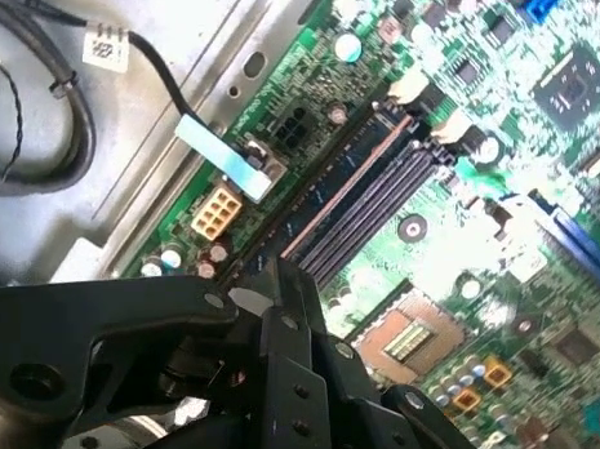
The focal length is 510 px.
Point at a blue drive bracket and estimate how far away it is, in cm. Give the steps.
Location: (200, 139)
Endpoints: (180, 120), (265, 193)
Span in the image = √((265 - 180)² + (193 - 120)²) = 112 px
Physical span ≈ 3.6 cm
Distance = focal length × physical span / span in the image = 510 × 3.6 / 112 = 16.4 cm
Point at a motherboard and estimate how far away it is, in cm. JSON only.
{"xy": [467, 154], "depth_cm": 17.0}
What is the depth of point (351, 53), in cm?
16.2
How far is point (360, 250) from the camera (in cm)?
20.7
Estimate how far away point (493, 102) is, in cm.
17.9
